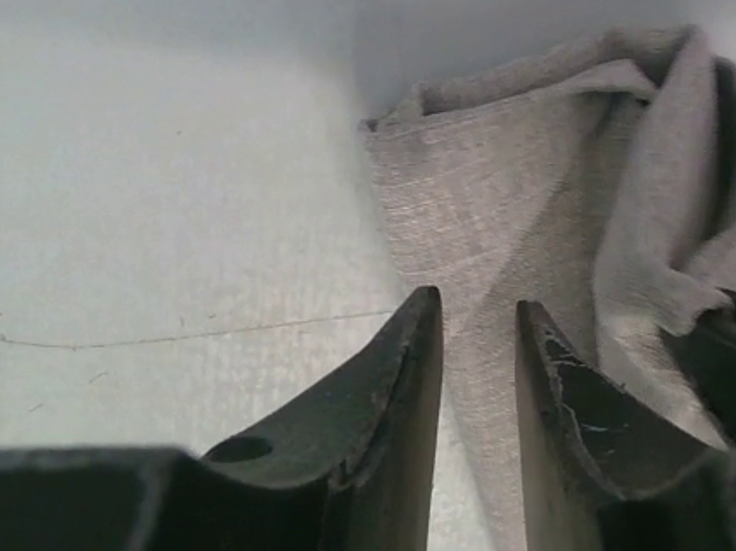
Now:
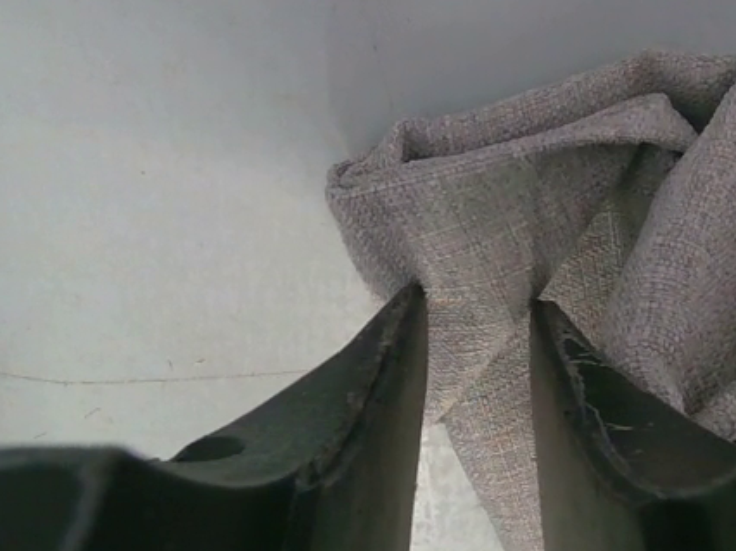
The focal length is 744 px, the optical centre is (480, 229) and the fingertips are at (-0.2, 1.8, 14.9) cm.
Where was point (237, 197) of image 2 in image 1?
[264, 154]
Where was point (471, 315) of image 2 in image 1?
[478, 243]
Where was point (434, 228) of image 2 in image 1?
[459, 164]
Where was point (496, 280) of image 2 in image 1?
[501, 207]
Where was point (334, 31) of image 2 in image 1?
[362, 4]
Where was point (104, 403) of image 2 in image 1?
[111, 366]
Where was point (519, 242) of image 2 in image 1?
[521, 174]
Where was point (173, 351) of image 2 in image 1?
[186, 308]
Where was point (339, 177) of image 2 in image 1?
[371, 128]
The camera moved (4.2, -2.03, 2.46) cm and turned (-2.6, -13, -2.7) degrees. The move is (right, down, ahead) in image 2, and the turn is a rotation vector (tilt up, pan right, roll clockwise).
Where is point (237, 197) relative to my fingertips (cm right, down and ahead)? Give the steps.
Same point in image 1: (264, 154)
Lens distortion: small
Corrected for the turn = (264, 154) rotated by (2.6, 13, 2.7) degrees = (442, 117)
Parallax in x = 442 - 237 = 205 px
Pixels from centre = 442 - 480 = -38 px
Depth = (focal length * move right - pixels from centre * move ahead) / parallax = (744 * 4.2 - (-38) * 2.46) / 205 = (3124.8 - (-93.48)) / 205 = 3218.28 / 205 = 15.7 cm
Right of the camera = (x - centre x) * depth / focal length = (237 - 480) * 15.7 / 744 = -5.1 cm
Down from the camera = (y - centre y) * depth / focal length = (197 - 229) * 15.7 / 744 = -0.7 cm
Offset = (right, down, depth) - fingertips = (-5.1, -0.7, 15.7) - (-0.2, 1.8, 14.9) = (-4.9, -2.5, 0.8) cm
Between the fingers? no
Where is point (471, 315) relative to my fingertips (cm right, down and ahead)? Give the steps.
Same point in image 1: (478, 243)
Lens distortion: small
Corrected for the turn = (478, 243) rotated by (2.6, 13, 2.7) degrees = (650, 213)
Parallax in x = 650 - 471 = 179 px
Pixels from centre = 650 - 480 = 170 px
Depth = (focal length * move right - pixels from centre * move ahead) / parallax = (744 * 4.2 - 170 * 2.46) / 179 = (3124.8 - 418.2) / 179 = 2706.6 / 179 = 15.1 cm
Right of the camera = (x - centre x) * depth / focal length = (471 - 480) * 15.1 / 744 = -0.2 cm
Down from the camera = (y - centre y) * depth / focal length = (315 - 229) * 15.1 / 744 = 1.7 cm
Offset = (right, down, depth) - fingertips = (-0.2, 1.7, 15.1) - (-0.2, 1.8, 14.9) = (0.0, -0.1, 0.2) cm
Between the fingers? yes
